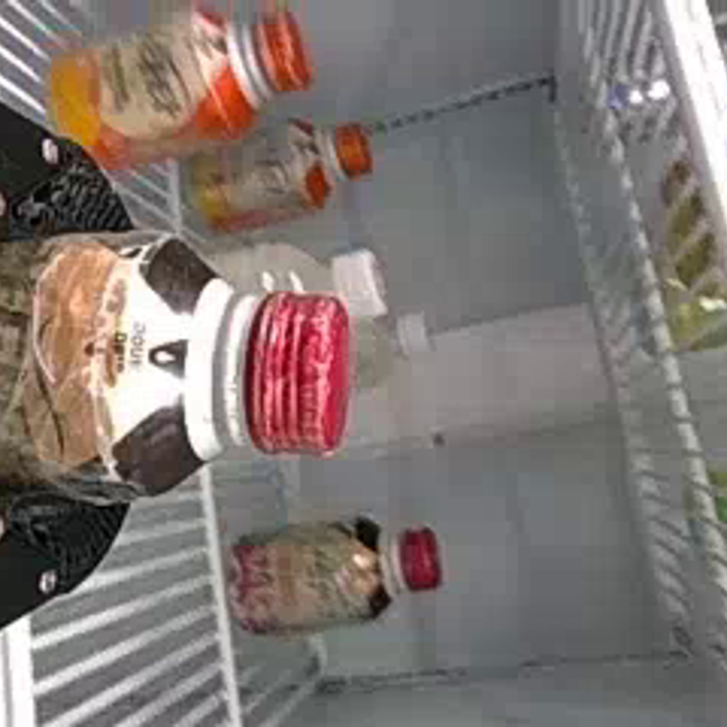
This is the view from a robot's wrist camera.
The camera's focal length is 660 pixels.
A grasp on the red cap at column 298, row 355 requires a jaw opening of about 22 mm.
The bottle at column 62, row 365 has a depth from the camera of 137 mm.
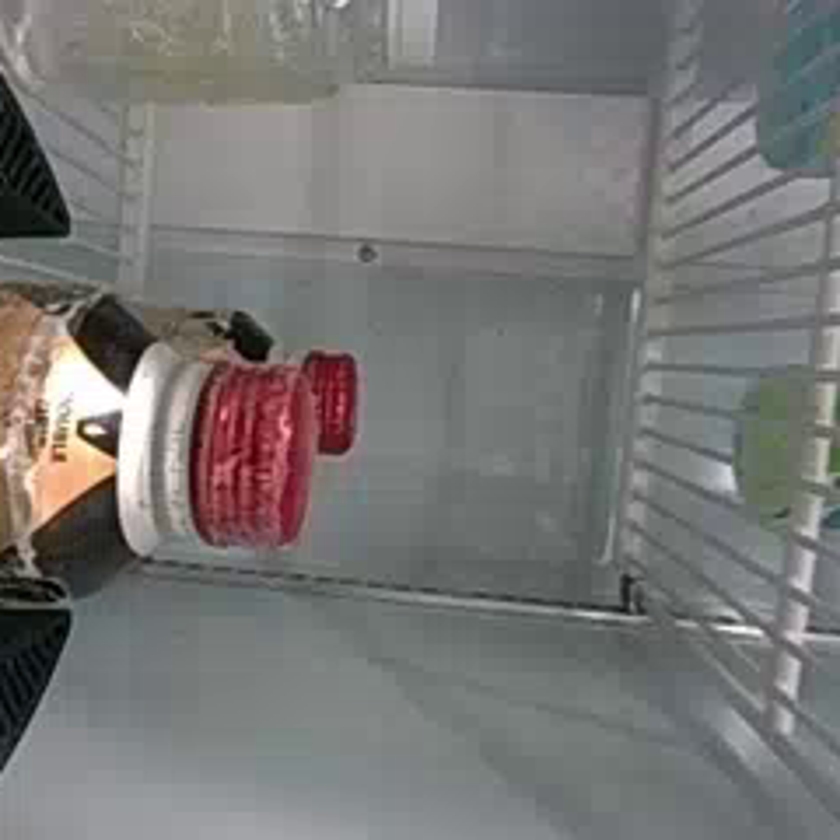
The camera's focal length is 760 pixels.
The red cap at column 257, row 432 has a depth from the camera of 136 mm.
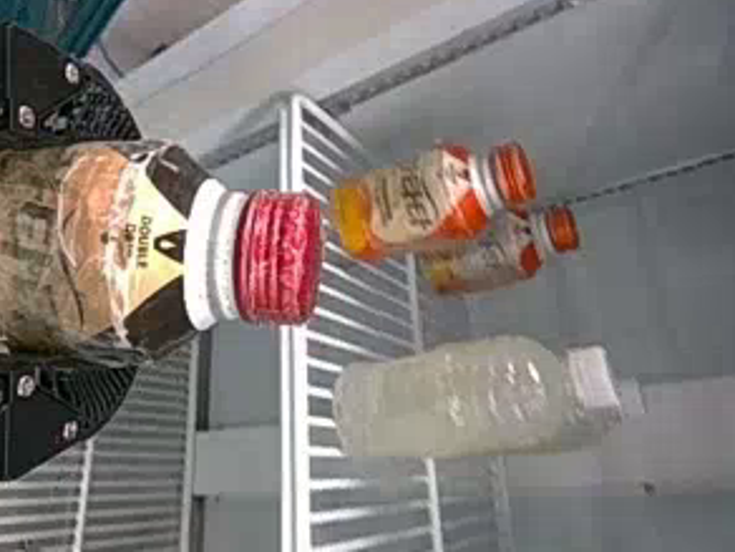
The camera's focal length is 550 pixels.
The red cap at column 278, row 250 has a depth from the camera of 146 mm.
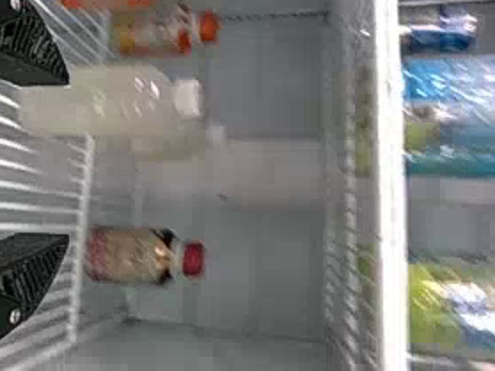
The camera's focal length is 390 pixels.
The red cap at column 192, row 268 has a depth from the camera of 405 mm.
